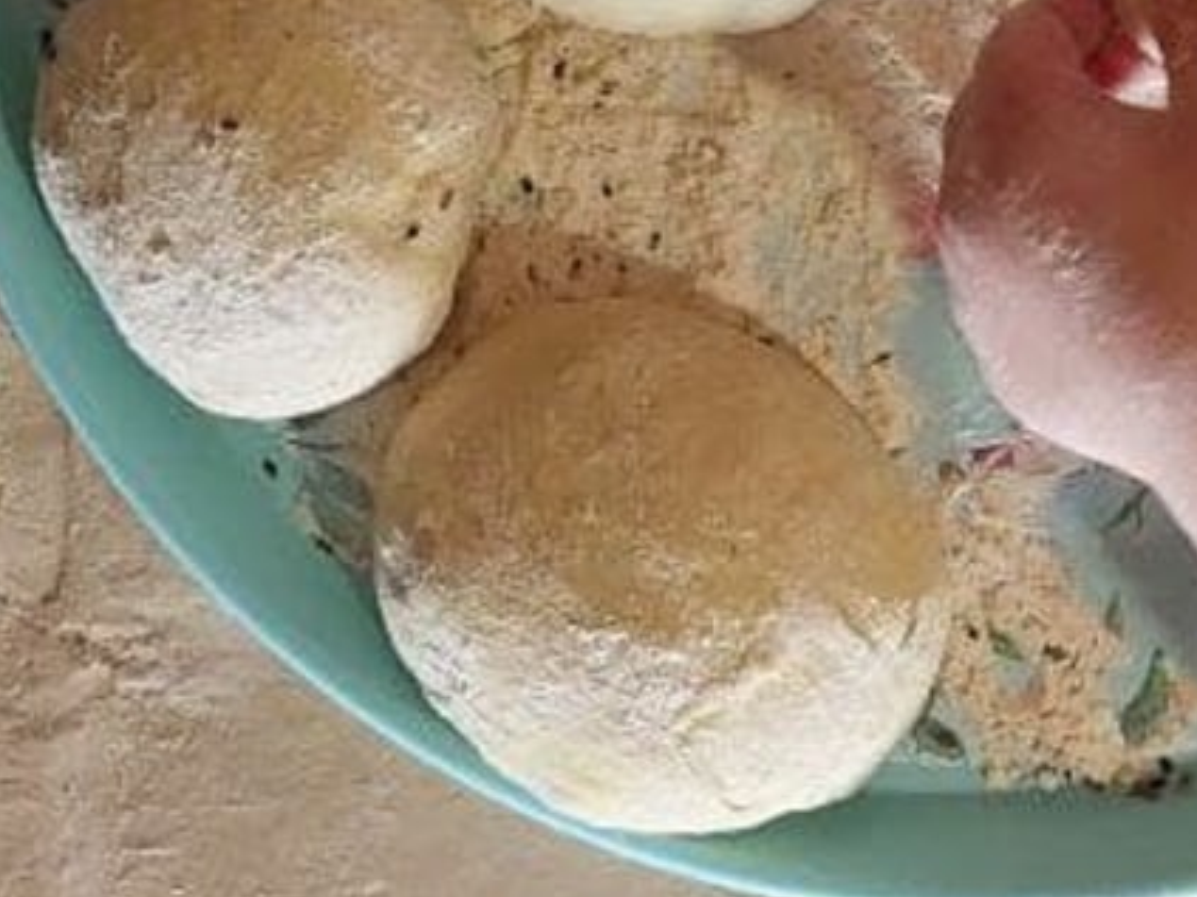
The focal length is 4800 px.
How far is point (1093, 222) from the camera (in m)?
1.149
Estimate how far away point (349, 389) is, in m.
1.253
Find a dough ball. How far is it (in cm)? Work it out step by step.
Position in the image: (660, 573)
Opposite edges: (411, 414), (909, 725)
Size in pixels = √((909 − 411)² + (725 − 414)²) = 587 px
Actual size ≈ 15.0 cm
Distance = focal length × actual size ÷ size in pixels = 4800 × 15.0 ÷ 587 = 122.7 cm
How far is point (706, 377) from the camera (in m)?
1.236
